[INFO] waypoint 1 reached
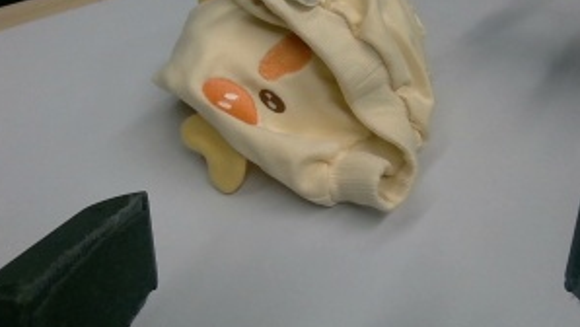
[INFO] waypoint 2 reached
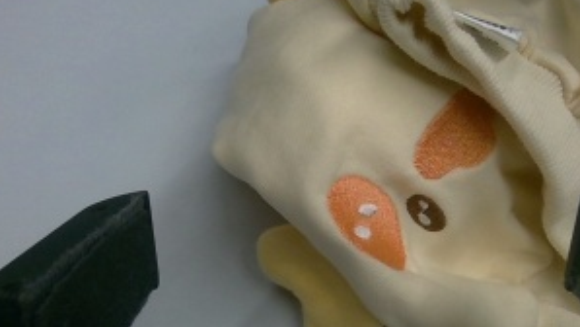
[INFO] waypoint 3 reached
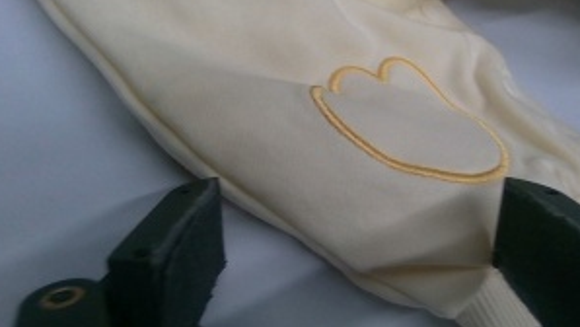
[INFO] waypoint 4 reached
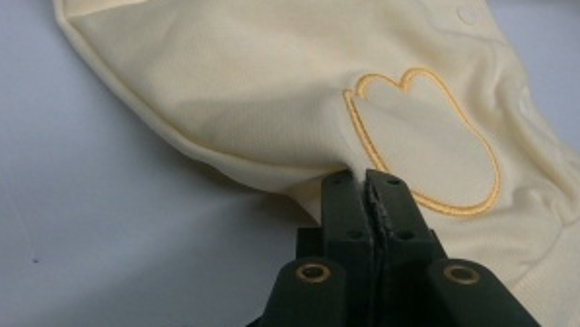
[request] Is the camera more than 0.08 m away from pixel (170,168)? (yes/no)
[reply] yes
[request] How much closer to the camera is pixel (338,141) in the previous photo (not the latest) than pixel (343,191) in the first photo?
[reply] 0.118 m
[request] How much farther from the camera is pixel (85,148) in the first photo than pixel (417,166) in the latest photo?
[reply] 0.116 m
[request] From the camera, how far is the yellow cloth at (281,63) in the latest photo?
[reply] 0.141 m
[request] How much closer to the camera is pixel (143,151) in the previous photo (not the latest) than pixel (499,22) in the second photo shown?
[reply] 0.035 m
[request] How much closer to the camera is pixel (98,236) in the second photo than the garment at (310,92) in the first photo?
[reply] 0.156 m
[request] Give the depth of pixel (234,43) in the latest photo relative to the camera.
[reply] 0.134 m
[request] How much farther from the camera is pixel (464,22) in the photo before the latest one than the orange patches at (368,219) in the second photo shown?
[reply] 0.078 m
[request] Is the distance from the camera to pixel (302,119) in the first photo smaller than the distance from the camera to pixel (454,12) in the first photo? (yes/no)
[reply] yes
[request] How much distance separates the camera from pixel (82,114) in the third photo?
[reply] 0.108 m
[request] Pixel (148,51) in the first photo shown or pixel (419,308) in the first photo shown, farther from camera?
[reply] pixel (148,51) in the first photo shown
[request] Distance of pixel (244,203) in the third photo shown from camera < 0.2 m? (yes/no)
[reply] yes
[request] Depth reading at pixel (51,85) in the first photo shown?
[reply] 0.302 m
